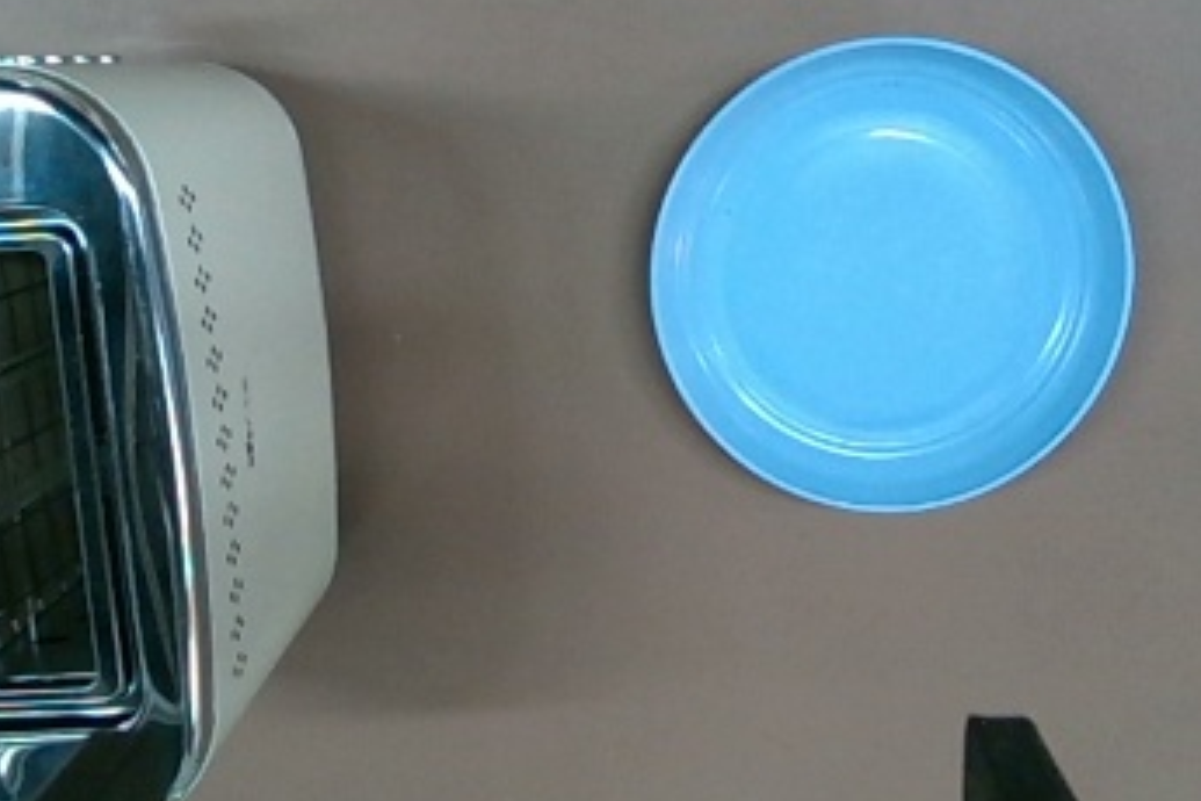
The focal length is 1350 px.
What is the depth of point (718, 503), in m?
0.597
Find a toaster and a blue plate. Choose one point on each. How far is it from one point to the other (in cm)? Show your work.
Toaster: at (78, 231), depth ≈ 39.9 cm
Blue plate: at (892, 276), depth ≈ 57.3 cm
Difference in the image plane ≈ 27.2 cm
Depth difference = 57.3 - 39.9 = 17.4 cm
Total distance = √(difference in the image plane² + depth difference²) = √(27.2² + 17.4²) = 32.3 cm
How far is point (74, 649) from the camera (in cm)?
42.9
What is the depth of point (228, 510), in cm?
44.3
